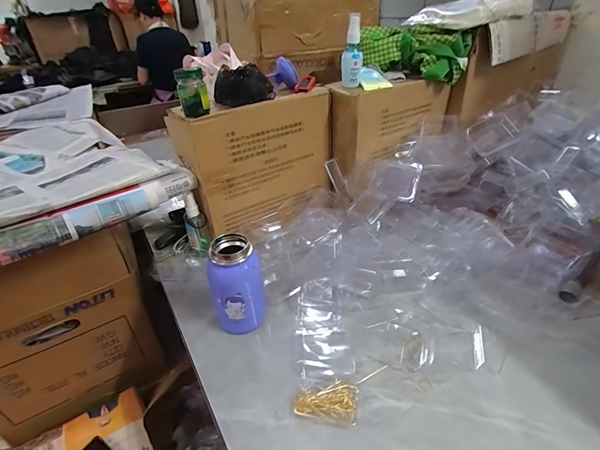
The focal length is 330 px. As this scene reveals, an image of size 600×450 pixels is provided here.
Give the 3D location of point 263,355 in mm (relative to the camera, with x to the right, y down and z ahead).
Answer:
(-51, 185, 468)

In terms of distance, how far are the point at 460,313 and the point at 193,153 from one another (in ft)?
1.664

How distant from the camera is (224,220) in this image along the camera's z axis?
0.633 meters

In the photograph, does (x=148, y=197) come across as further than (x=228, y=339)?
Yes

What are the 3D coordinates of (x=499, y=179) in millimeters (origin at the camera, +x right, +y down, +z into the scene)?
(430, -99, 712)

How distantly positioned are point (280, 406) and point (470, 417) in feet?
0.735

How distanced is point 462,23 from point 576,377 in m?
0.605

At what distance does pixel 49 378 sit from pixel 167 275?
0.324 m

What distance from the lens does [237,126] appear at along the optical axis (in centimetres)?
55.7

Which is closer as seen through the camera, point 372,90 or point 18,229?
point 18,229

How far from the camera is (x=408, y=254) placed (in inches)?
23.91

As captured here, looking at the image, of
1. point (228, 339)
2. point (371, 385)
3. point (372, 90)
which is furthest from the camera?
point (372, 90)

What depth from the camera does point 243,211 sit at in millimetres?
645

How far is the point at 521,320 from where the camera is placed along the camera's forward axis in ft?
1.629

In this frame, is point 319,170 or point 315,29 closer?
point 319,170

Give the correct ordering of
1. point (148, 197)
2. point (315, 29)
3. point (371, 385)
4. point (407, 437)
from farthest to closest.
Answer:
point (315, 29)
point (148, 197)
point (371, 385)
point (407, 437)

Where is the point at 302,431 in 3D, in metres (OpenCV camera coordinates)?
(0.002, 0.237, 0.380)

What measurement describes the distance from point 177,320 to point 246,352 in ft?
0.462

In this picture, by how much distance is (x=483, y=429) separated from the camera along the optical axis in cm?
37.4

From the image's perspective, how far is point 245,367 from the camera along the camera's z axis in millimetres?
450

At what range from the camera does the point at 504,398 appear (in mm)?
401

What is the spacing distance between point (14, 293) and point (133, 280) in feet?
0.590

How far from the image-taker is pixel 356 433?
37.3 cm
